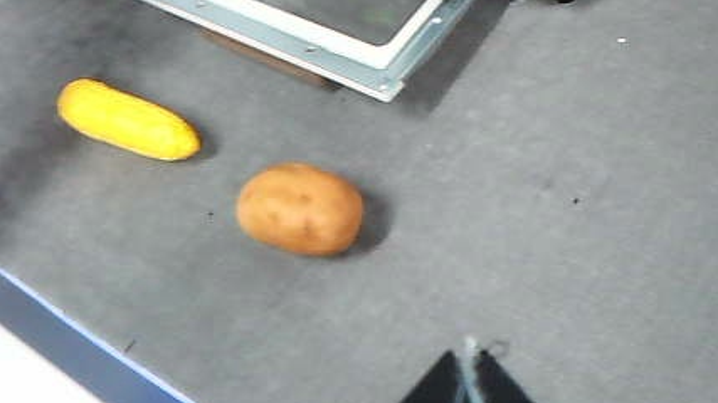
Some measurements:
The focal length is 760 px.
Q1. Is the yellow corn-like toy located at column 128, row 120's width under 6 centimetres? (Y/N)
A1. Y.

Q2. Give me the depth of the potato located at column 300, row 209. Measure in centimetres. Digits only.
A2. 50.9

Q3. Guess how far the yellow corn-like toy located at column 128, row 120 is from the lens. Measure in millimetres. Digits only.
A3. 595

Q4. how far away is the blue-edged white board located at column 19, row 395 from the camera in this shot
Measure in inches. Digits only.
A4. 20.8

